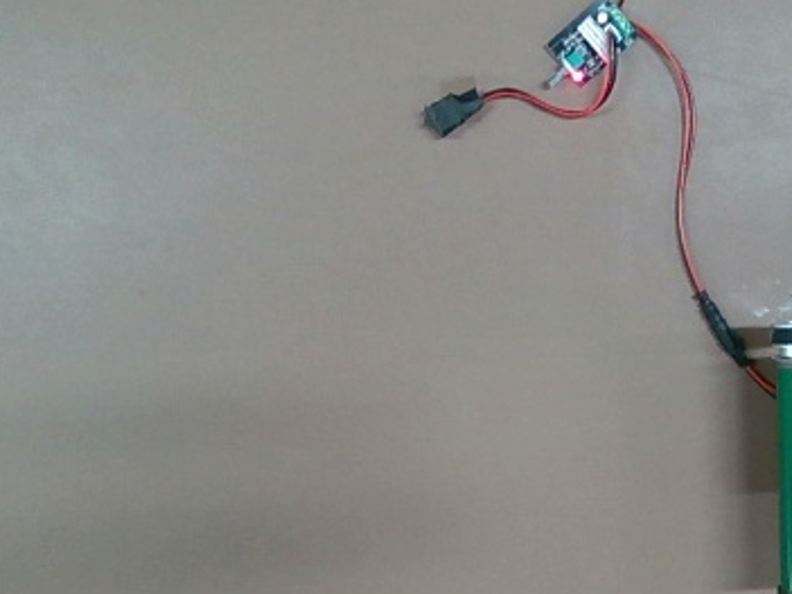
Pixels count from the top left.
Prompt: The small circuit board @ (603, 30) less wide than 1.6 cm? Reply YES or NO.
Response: NO.

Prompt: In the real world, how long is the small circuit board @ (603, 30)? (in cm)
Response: 6.2 cm.

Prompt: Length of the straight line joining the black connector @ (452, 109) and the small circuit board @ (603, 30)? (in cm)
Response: 10.9 cm.

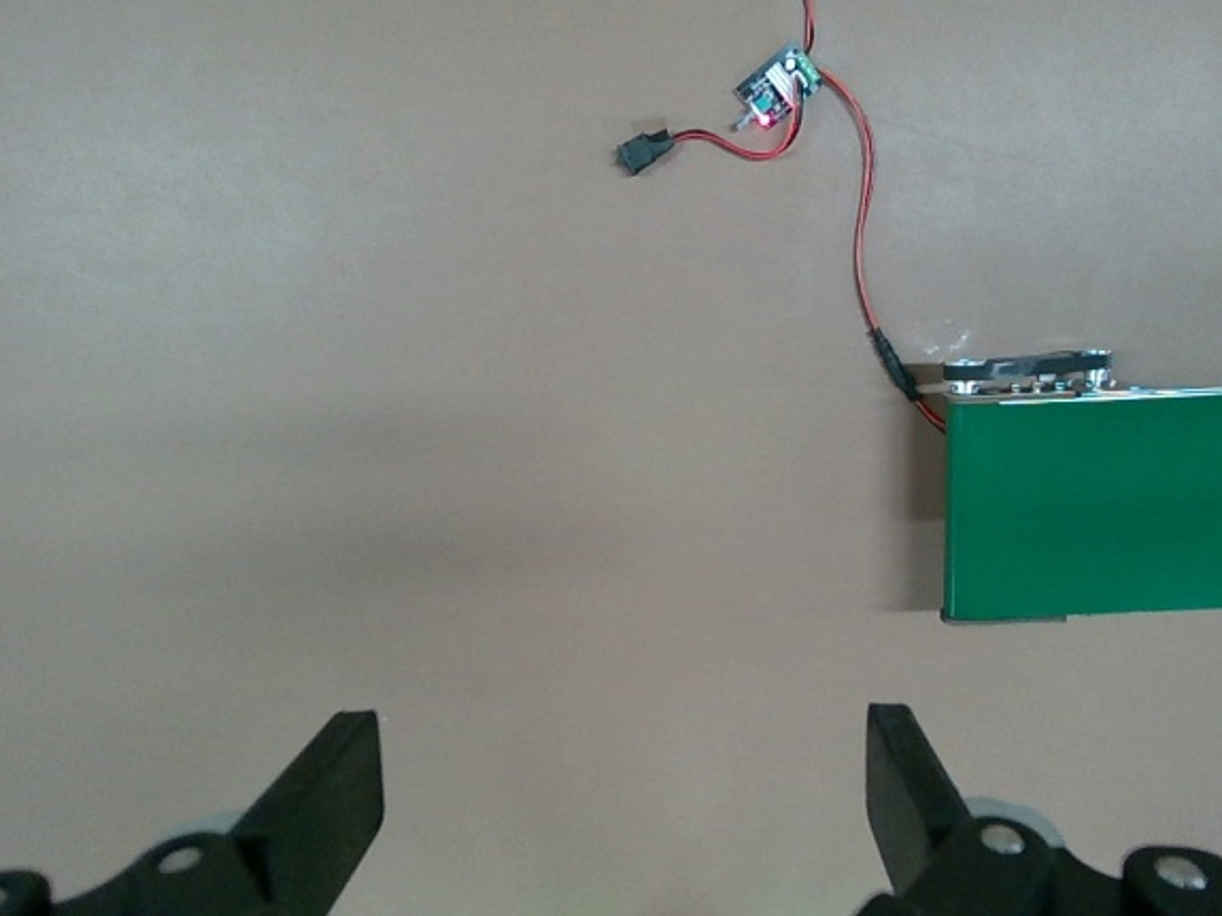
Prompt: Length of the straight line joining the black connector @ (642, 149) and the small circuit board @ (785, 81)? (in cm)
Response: 10.6 cm.

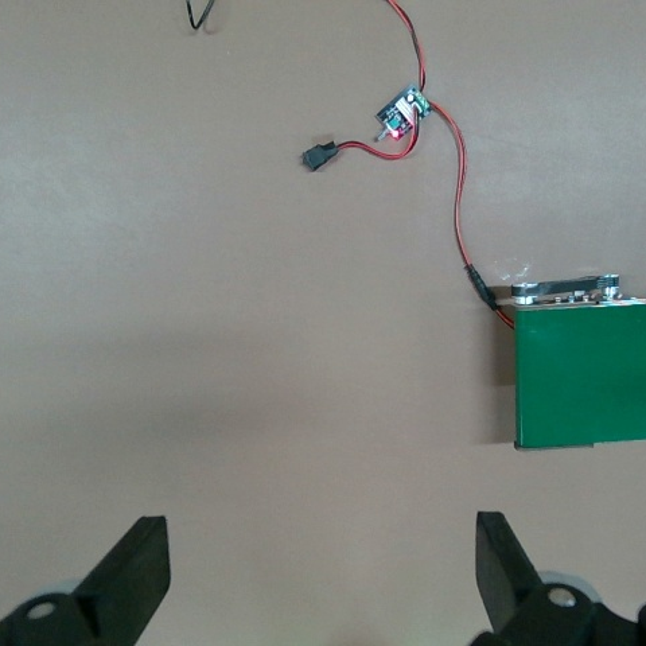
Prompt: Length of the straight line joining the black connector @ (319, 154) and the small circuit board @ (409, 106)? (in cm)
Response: 10.7 cm.

